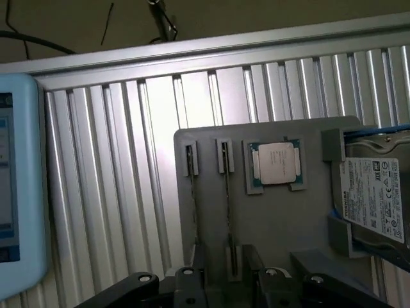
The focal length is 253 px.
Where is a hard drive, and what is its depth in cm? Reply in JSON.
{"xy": [378, 199], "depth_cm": 20.2}
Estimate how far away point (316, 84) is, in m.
0.292
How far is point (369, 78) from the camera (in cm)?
28.9
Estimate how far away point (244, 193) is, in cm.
27.4
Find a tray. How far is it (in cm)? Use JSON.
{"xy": [288, 237], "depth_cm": 27.5}
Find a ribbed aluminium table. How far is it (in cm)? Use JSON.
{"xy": [127, 160], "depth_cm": 28.0}
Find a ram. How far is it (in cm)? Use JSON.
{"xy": [227, 206], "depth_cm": 27.2}
